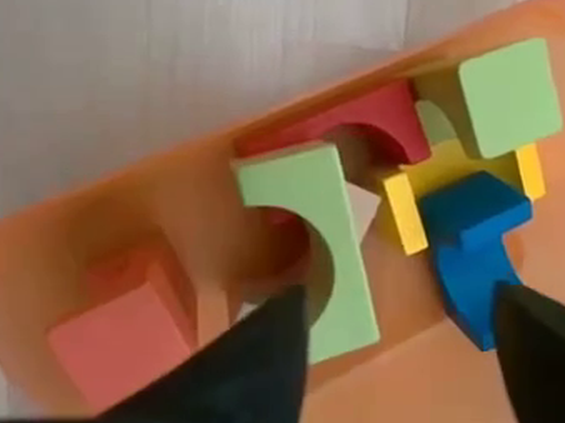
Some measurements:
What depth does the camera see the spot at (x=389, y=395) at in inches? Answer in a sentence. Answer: The spot at (x=389, y=395) sits about 9.2 inches away.
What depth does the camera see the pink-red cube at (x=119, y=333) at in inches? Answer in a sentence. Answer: The pink-red cube at (x=119, y=333) sits about 5.8 inches away.
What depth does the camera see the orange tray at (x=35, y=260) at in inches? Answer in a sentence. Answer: The orange tray at (x=35, y=260) sits about 8.0 inches away.
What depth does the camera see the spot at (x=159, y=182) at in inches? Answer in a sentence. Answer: The spot at (x=159, y=182) sits about 8.1 inches away.
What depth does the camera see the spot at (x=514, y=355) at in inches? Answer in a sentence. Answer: The spot at (x=514, y=355) sits about 3.6 inches away.
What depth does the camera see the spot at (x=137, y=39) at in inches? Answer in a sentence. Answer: The spot at (x=137, y=39) sits about 7.7 inches away.
